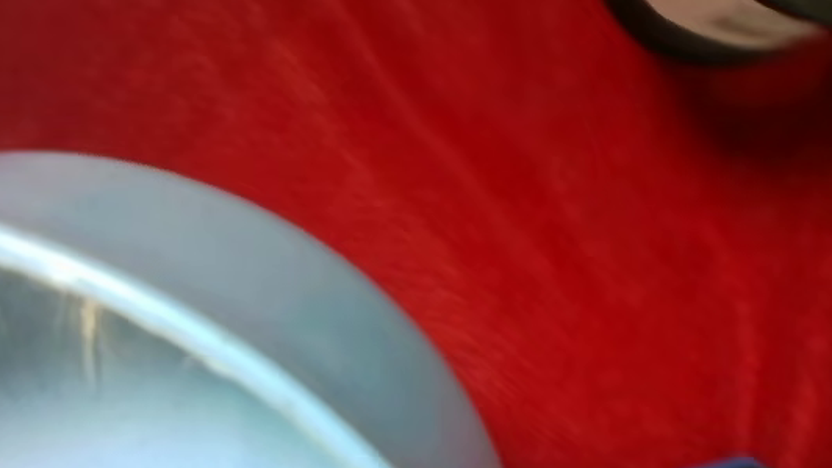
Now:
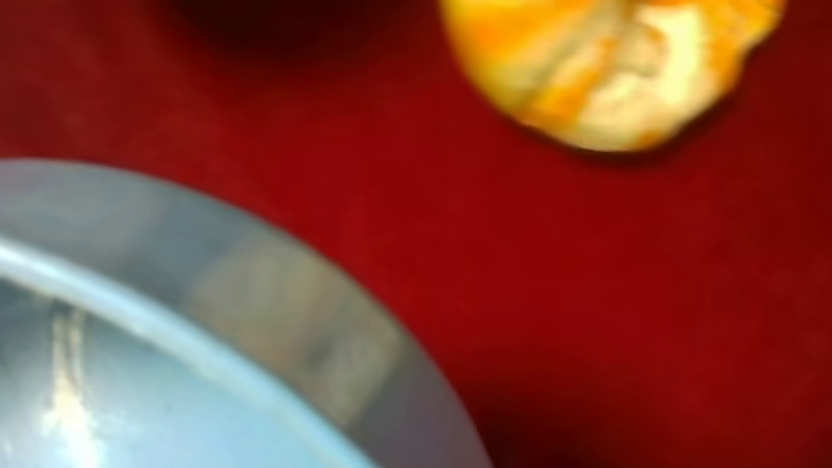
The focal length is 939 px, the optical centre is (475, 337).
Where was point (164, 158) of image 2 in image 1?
[634, 238]
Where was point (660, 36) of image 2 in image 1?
out of view
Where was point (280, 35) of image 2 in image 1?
[766, 144]
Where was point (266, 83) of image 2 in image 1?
[742, 186]
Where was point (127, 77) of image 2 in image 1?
[621, 158]
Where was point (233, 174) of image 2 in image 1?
[691, 262]
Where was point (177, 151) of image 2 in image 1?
[647, 232]
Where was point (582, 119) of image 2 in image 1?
out of view
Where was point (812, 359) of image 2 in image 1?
out of view
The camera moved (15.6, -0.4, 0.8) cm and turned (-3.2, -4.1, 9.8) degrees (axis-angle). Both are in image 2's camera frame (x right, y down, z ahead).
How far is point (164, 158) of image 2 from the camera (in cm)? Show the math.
Same point in image 1: (634, 238)
Lens distortion: small
Corrected for the turn = (634, 238) rotated by (3.2, 4.1, -9.8) degrees = (681, 151)
Parallax in x = 681 - 164 = 517 px
Pixels from centre = 681 - 475 = 206 px
Depth = (focal length · move right - pixels from centre · move ahead) / parallax = (939 · 15.6 - 206 · 0.8) / 517 = (14648.4 - 164.8) / 517 = 14483.6 / 517 = 28.0 cm
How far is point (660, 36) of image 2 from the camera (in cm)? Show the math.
Same point in image 1: out of view, so can't triangulate
Estimated depth ≈ 26.4 cm
